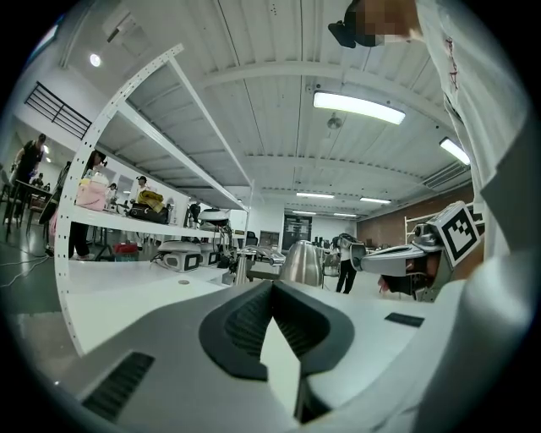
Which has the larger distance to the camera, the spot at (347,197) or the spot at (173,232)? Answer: The spot at (347,197)
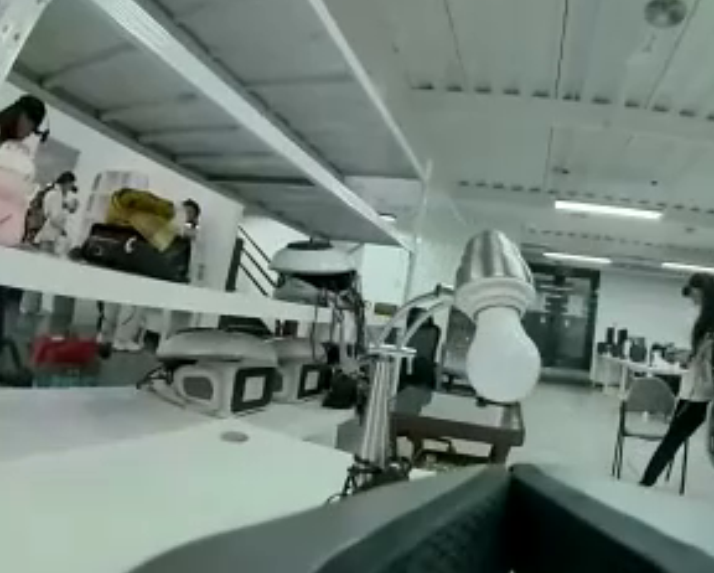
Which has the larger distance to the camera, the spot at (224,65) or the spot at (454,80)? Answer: The spot at (454,80)
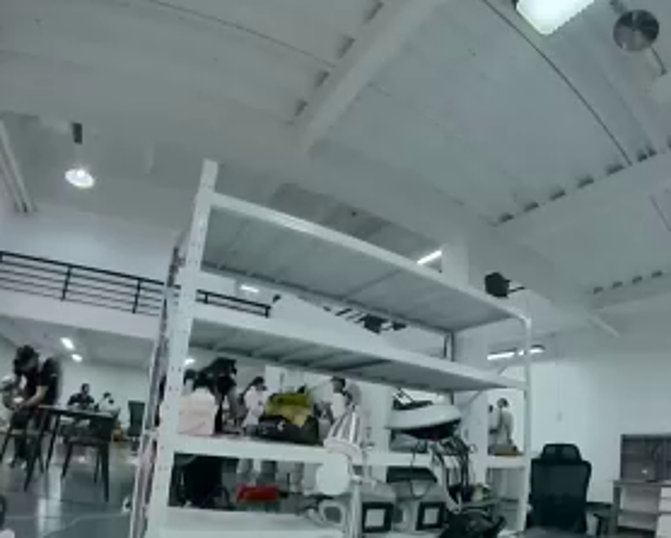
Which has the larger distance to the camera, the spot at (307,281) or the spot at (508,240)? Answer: The spot at (508,240)
